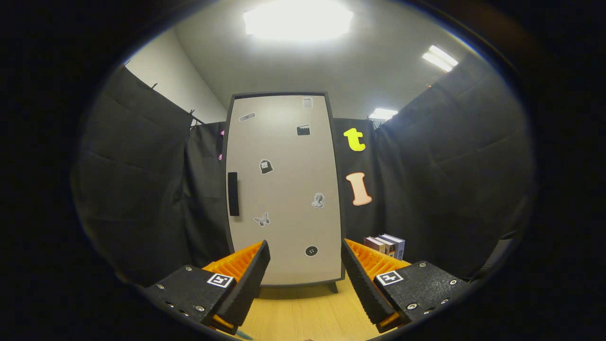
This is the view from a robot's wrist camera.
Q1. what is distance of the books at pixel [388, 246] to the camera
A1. 19.6 in

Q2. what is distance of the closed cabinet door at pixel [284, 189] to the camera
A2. 17.7 in

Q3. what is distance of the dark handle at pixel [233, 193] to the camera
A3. 16.3 in

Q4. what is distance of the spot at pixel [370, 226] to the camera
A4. 49.5 in

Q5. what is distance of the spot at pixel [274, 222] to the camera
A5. 17.0 in

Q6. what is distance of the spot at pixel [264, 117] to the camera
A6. 19.1 in

